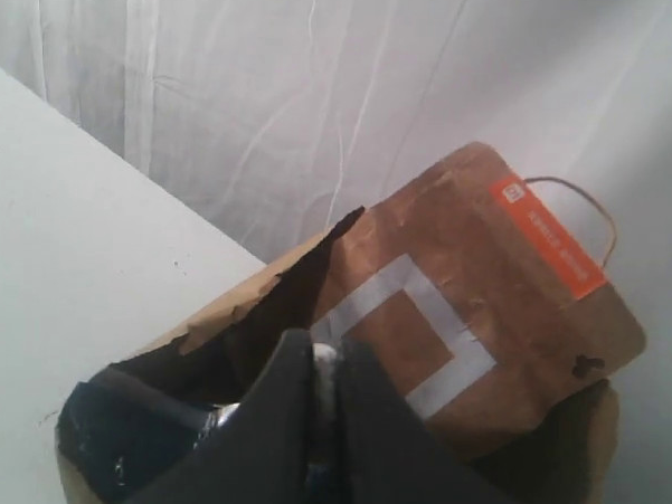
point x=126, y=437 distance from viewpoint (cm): 17.5
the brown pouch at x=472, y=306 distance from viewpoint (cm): 26.2
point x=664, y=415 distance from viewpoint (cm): 53.5
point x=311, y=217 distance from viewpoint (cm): 72.9
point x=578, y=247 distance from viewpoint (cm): 25.6
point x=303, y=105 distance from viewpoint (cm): 66.0
